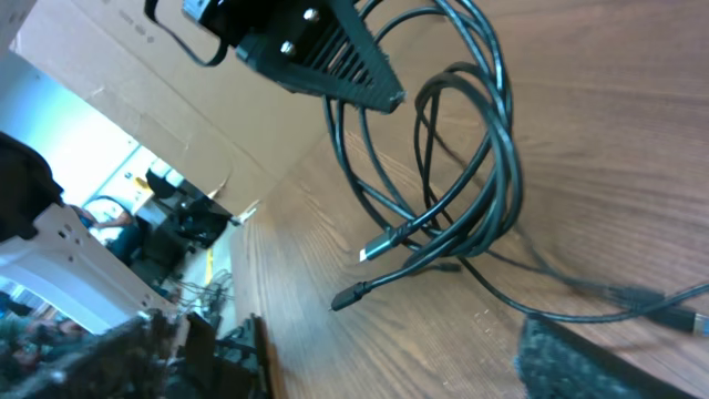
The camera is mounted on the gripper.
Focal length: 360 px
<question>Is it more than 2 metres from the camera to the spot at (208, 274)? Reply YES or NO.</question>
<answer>YES.</answer>
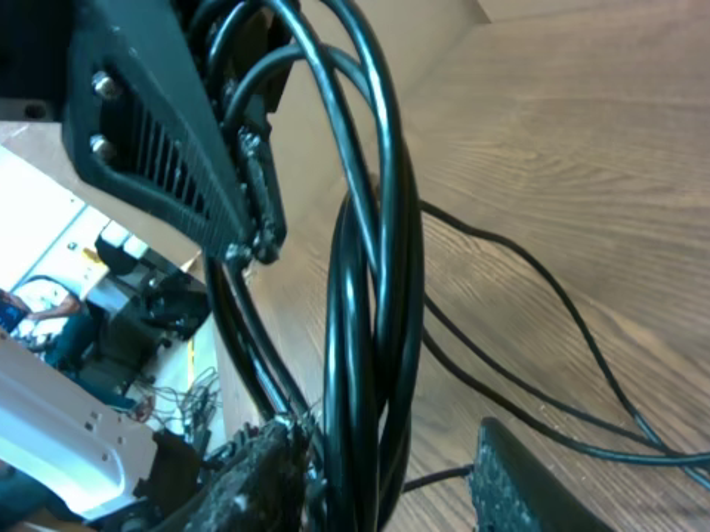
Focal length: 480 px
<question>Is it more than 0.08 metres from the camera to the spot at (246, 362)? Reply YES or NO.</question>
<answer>YES.</answer>
